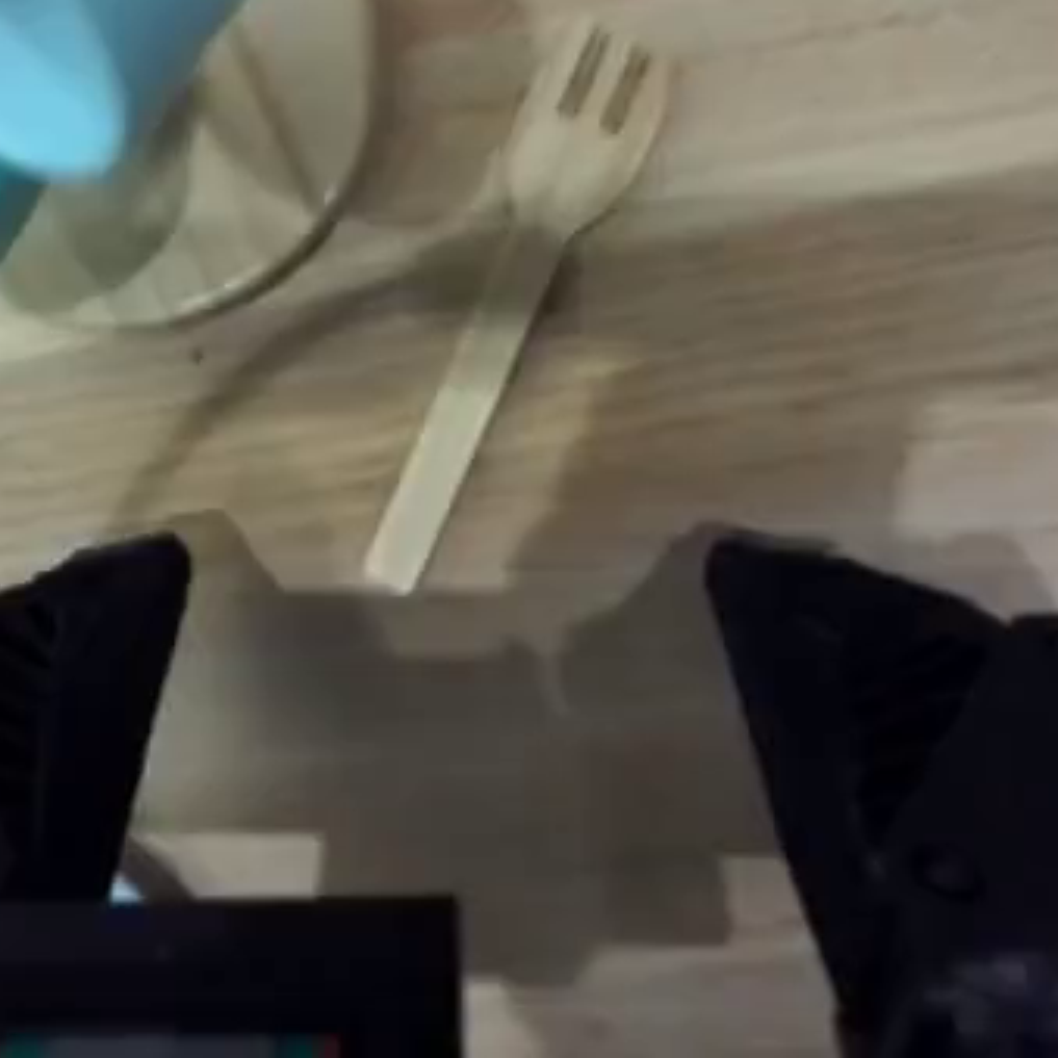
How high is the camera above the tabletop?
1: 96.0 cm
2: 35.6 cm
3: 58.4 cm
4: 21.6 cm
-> 4
